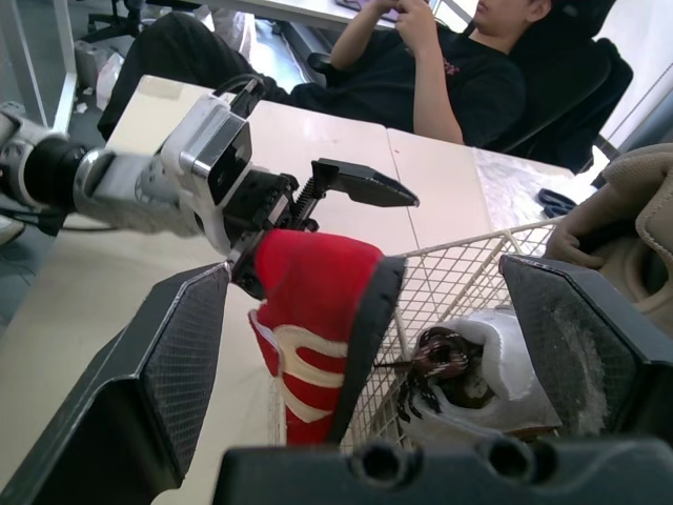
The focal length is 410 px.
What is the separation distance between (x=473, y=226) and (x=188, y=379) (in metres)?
0.554

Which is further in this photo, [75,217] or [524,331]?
[75,217]

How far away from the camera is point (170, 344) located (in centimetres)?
7.0

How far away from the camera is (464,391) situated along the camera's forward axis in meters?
0.180

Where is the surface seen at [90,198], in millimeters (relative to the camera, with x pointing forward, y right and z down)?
(318, -191, -40)

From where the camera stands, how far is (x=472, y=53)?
93.7 cm

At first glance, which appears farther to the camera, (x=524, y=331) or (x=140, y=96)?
(x=140, y=96)

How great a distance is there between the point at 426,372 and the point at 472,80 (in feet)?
2.860

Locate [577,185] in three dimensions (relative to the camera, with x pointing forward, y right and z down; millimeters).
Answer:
(762, 449, -121)

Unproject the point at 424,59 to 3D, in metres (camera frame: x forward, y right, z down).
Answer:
(0.849, 0.180, -0.395)

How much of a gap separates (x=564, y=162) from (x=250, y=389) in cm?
89.4

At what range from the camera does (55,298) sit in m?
0.341

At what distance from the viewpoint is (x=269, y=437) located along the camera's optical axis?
1.035 ft

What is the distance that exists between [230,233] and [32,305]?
0.210 metres

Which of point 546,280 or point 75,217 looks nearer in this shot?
point 546,280

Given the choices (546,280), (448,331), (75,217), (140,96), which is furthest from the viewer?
(140,96)

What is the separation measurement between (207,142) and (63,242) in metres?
0.260

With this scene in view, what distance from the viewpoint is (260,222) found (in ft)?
0.768

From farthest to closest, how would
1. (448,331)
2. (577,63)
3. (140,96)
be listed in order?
(577,63) → (140,96) → (448,331)

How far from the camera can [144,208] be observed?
303 millimetres

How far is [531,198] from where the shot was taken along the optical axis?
680mm

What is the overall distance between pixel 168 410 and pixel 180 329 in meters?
0.014

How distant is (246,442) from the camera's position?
1.015ft
